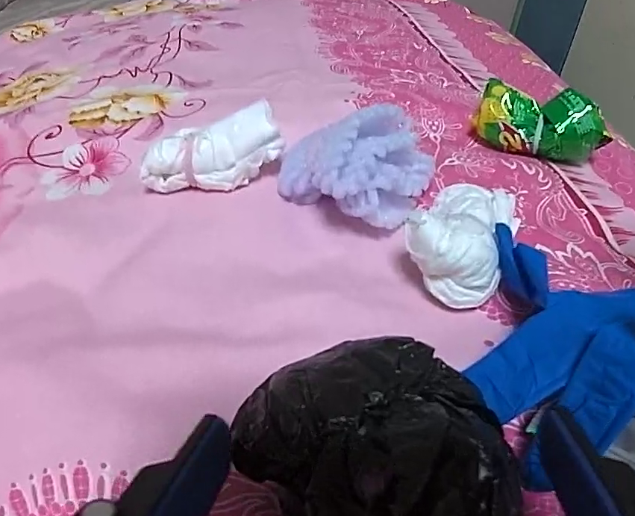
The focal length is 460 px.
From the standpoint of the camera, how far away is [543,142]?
0.958 ft

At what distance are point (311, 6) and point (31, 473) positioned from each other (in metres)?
0.59

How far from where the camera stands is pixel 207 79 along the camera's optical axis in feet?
1.20

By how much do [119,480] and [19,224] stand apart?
7.07 inches

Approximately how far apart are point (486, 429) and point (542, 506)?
2.05 inches

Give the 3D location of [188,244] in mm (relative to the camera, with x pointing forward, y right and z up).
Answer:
(229, -66, 8)

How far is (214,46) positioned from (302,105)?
17.2cm

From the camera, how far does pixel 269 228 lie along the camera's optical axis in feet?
0.79

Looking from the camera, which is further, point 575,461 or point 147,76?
point 147,76

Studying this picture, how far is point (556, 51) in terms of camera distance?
4.460ft

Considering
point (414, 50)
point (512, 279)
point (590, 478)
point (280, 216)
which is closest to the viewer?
point (590, 478)

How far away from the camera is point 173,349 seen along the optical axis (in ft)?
0.59

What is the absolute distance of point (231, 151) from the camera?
0.25 meters

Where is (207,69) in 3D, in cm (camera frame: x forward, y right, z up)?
(38.1, -10.3, 16.9)

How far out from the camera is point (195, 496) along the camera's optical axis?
0.09 metres

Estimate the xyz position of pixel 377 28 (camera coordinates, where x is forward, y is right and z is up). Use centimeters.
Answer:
(48.6, 6.2, 26.9)

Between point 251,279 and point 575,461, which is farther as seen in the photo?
point 251,279

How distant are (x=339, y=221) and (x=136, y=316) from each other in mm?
115

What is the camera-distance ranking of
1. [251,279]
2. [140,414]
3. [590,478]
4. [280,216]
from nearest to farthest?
[590,478] < [140,414] < [251,279] < [280,216]

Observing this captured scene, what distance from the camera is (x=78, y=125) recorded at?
0.998 feet

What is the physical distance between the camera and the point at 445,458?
0.312 feet

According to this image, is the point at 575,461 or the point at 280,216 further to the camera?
the point at 280,216

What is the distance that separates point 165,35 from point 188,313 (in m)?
0.39
